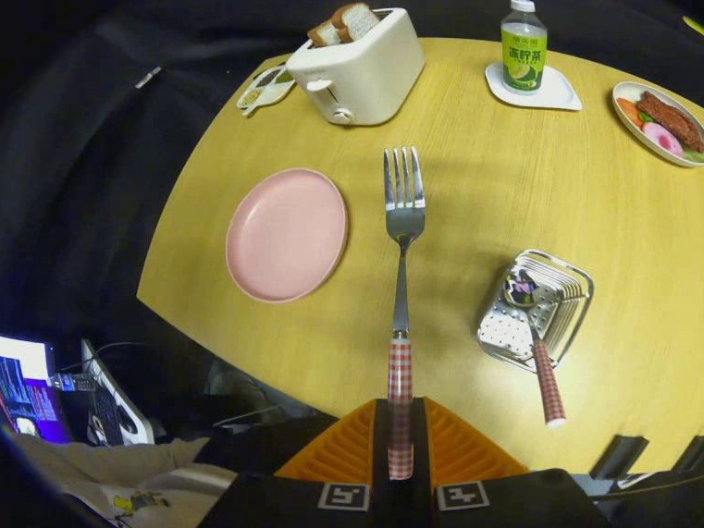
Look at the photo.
**Question:** How far from the camera would you say point (x=229, y=378) is?
Options: 132.5 cm | 215.9 cm
**Answer:** 132.5 cm

**Question:** What's the depth to the tabletop seen at (x=637, y=247)?
Options: 24.3 cm | 13.4 cm
**Answer:** 24.3 cm

**Question:** hey which is further back, the pink plate seen at (x=286, y=233) or the fork seen at (x=403, y=236)
Options: the pink plate | the fork
**Answer:** the pink plate

**Question:** Let me know the depth of point (x=447, y=132).
Options: 4.9 cm | 9.8 cm | 38.1 cm | 19.3 cm
**Answer:** 38.1 cm

**Question:** What's the distance from my viewpoint to the toaster seen at (x=358, y=71)?
Options: 30.1 cm | 63.3 cm
**Answer:** 30.1 cm

**Question:** If I'm looking through this camera, how far away is point (x=178, y=358)?
Options: 65.6 cm | 115.6 cm
**Answer:** 115.6 cm

